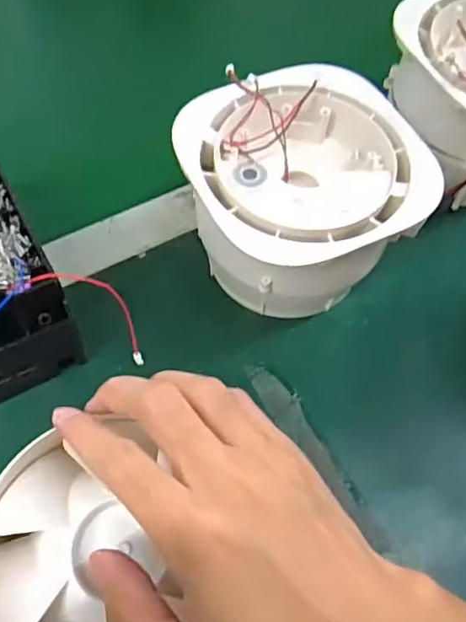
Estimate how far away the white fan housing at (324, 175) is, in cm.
37.4
